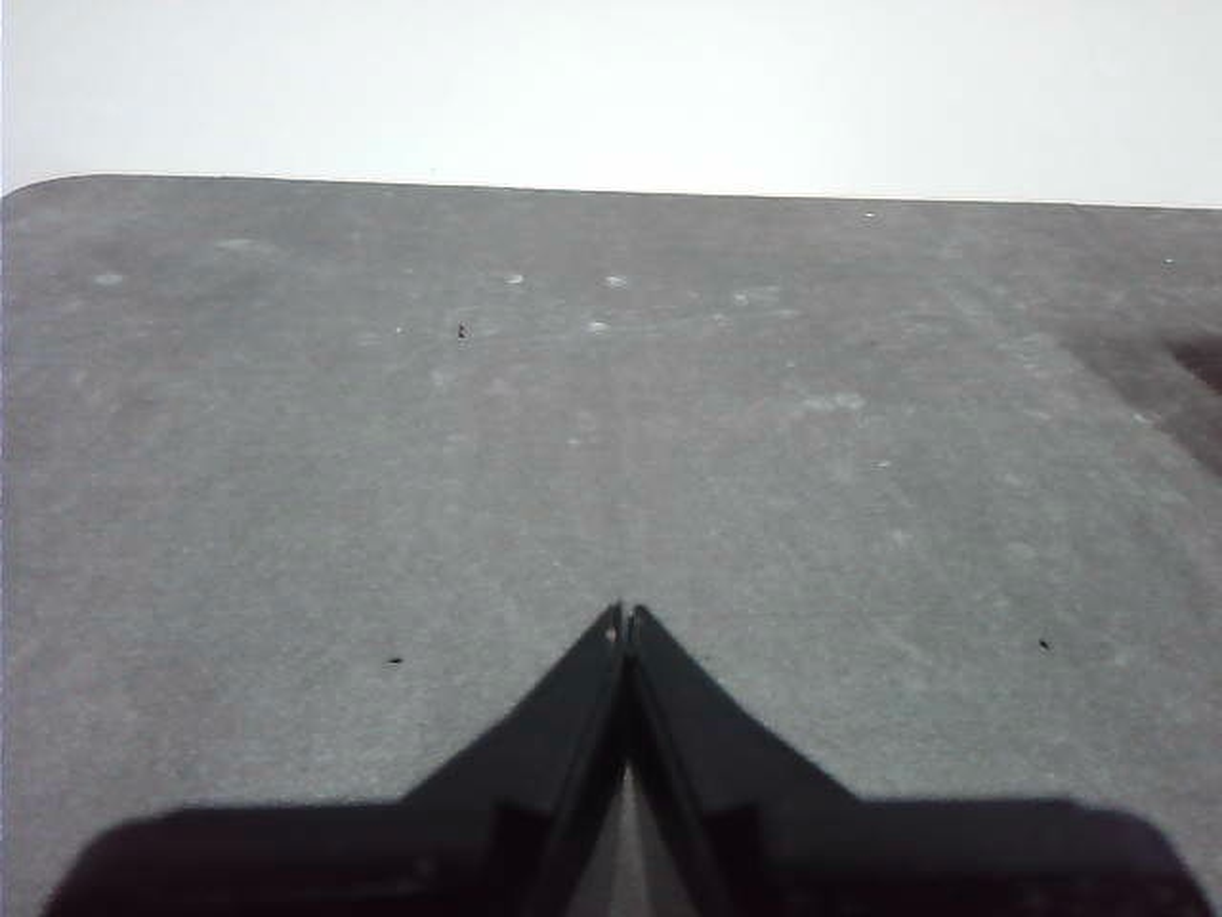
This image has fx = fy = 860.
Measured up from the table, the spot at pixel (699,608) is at 0.000 m.
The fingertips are 0.114 m off the table.
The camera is 0.210 m above the table.
